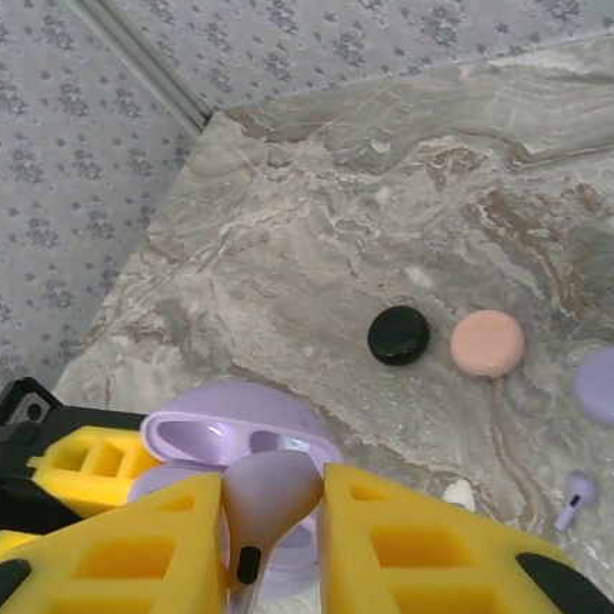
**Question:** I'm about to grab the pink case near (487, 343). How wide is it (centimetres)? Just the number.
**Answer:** 4.8

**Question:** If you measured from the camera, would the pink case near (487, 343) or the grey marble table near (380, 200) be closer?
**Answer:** pink case

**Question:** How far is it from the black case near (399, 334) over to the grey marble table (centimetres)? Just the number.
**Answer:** 16.6

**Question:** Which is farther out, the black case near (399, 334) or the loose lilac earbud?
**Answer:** black case

